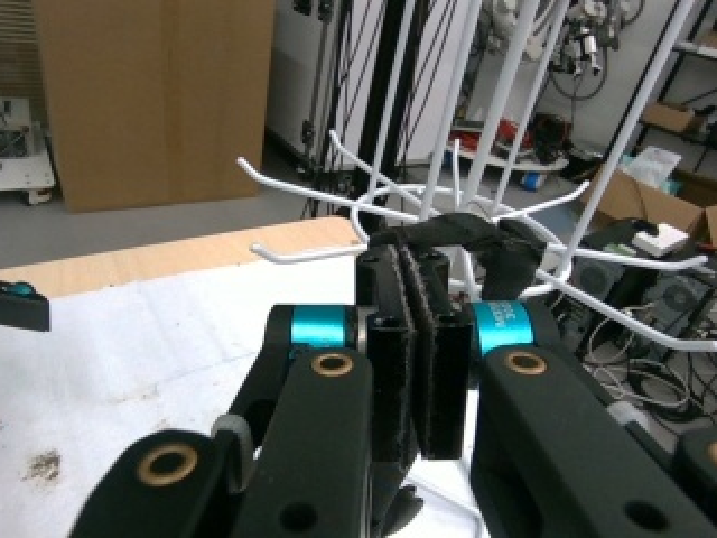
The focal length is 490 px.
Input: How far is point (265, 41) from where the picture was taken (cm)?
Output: Around 173.5 cm.
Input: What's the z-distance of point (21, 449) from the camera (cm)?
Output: Around 31.1 cm.
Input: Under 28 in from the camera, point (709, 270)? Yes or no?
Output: No.
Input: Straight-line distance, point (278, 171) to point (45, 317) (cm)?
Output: Around 213.3 cm.
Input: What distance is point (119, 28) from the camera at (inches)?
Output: Around 59.5 in.
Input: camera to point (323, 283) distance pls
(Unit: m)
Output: Around 0.532 m.
